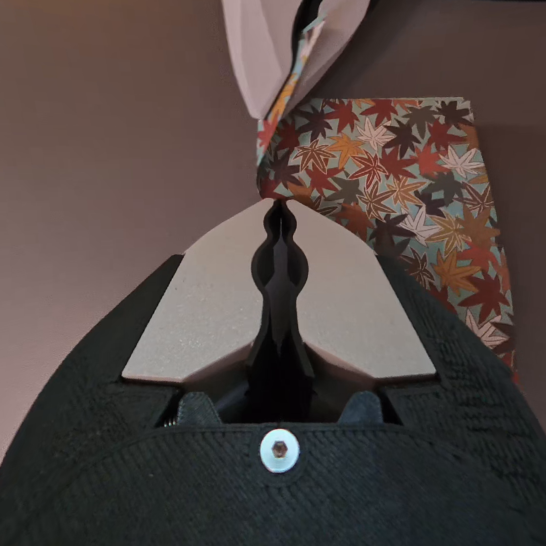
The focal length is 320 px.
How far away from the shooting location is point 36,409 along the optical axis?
2.55 inches

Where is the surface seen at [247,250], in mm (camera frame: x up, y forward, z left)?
(8, 97, 7)

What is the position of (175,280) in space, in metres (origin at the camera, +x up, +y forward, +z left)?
(0.000, 0.089, 0.026)

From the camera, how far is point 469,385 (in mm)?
65

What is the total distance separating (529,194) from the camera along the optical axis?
0.140m

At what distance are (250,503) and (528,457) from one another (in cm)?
4.5

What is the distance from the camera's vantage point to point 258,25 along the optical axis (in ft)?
0.309

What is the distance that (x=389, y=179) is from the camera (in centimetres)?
14.3

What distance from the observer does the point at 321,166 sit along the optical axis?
0.145 metres

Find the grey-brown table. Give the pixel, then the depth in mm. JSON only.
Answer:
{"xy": [43, 134], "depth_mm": 152}

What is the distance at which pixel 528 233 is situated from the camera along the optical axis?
13.8 centimetres

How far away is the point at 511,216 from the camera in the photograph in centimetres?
13.9

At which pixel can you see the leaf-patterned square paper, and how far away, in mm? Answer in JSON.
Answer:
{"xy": [389, 197], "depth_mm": 142}
